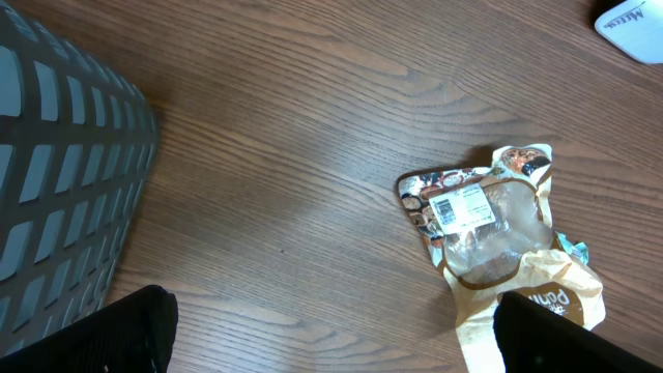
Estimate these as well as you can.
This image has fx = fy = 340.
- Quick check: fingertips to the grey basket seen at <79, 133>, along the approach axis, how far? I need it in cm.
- 8.7 centimeters
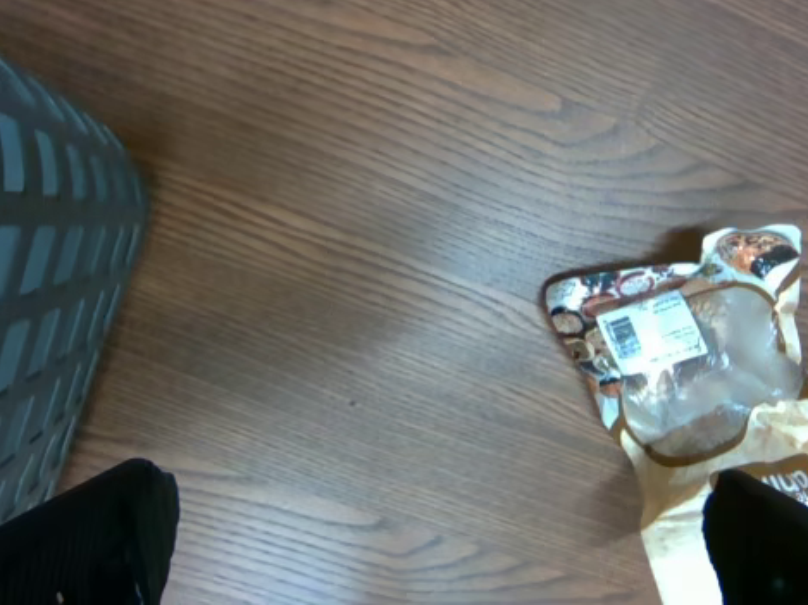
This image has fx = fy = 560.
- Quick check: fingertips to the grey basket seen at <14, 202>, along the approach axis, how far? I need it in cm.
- 8.7 centimeters
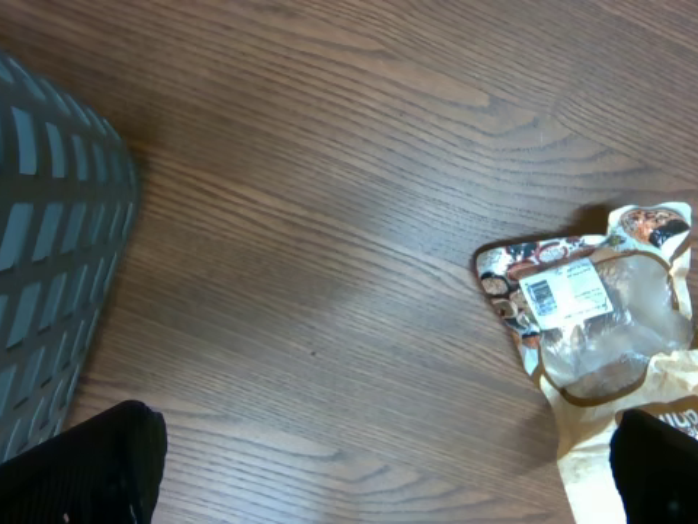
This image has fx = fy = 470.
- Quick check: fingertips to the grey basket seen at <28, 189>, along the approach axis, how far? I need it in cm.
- 8.7 centimeters
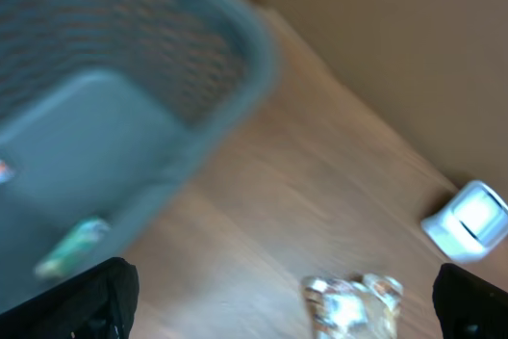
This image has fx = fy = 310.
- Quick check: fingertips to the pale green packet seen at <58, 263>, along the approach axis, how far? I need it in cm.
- 22.5 centimeters
